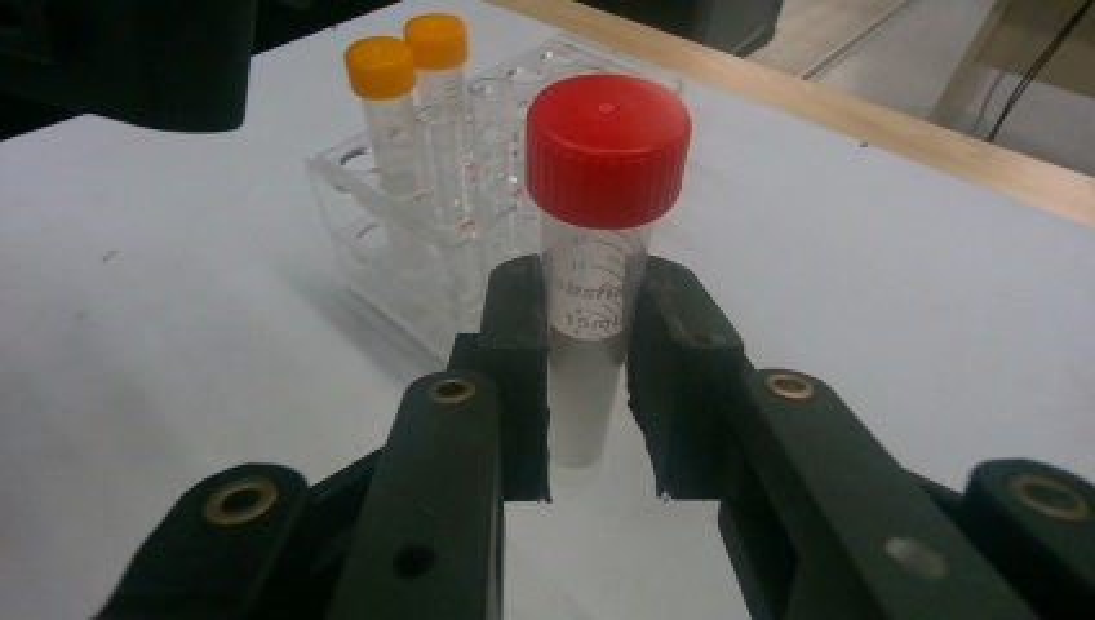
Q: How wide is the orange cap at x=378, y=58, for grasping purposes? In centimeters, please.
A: My estimate is 1.9 cm.
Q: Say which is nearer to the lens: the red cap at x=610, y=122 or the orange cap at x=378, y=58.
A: The red cap is nearer.
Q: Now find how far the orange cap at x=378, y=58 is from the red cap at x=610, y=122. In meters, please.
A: Around 0.135 m, point to point.
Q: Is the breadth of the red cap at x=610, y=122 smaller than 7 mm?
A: no
